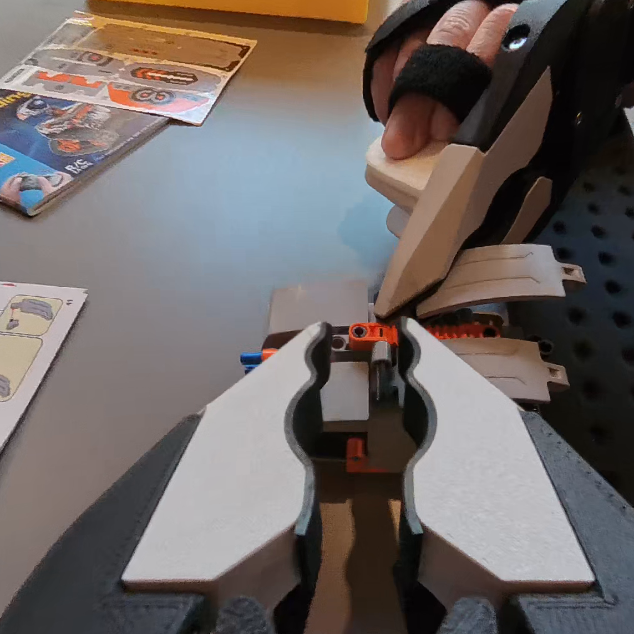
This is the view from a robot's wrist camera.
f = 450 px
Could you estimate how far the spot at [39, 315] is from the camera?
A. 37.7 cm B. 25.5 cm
B.

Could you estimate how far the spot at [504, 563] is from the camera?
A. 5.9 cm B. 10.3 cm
A.

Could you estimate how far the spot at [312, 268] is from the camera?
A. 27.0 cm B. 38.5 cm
A.

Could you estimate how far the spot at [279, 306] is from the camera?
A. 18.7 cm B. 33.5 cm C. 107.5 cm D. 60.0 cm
A.

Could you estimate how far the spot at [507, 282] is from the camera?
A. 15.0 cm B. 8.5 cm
A.

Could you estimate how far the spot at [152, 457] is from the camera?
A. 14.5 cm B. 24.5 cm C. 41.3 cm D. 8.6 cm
D.

